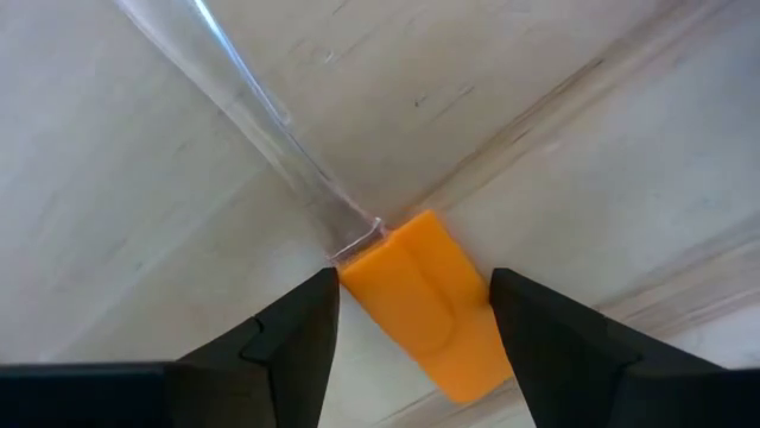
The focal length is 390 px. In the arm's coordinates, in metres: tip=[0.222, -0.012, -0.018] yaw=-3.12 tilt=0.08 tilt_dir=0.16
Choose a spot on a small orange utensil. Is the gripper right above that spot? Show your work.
Small orange utensil: at (434, 303)
Going straight down, the gripper lands at: (419, 284)
Gap right in the image ≈ 0.004 m
Gap up in the image ≈ 0.002 m
Image right, in the arm's axes = (cos(yaw), sin(yaw)) = (cos(-3.12), sin(-3.12)) = (-1.000, -0.022)
Image up, in the arm's axes = (-sin(yaw), cos(yaw)) = (0.022, -1.000)
Move = gap right · image right + gap up · image up = 0.004 · (-1.000, -0.022) + 0.002 · (0.022, -1.000) = (-0.004, -0.002) m
Goal = tip + move = (0.222, -0.012) + (-0.004, -0.002) = (0.218, -0.014) m
Distance to move = √((-0.004)² + (-0.002)²) = 0.004 m
Lined up (within 0.02 m)? 0.004 < 0.02, so yes
